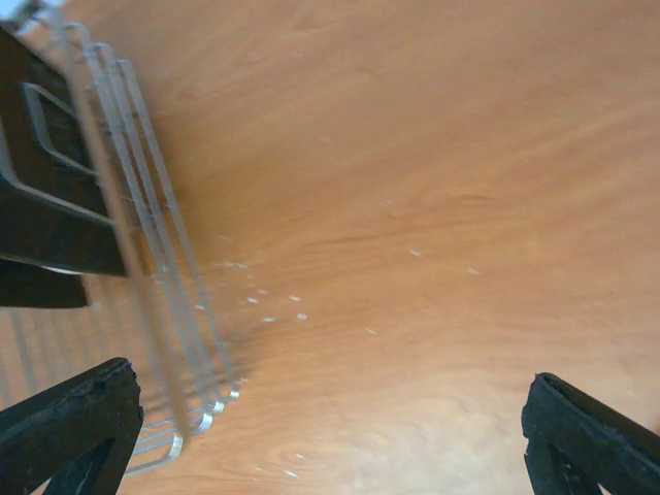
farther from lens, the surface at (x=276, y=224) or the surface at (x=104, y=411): the surface at (x=276, y=224)
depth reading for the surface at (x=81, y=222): 29.2 cm
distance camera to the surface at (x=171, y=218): 42.2 cm
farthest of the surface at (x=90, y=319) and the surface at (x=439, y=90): the surface at (x=90, y=319)
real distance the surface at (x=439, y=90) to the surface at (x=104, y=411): 31.6 cm
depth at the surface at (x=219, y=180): 40.2 cm
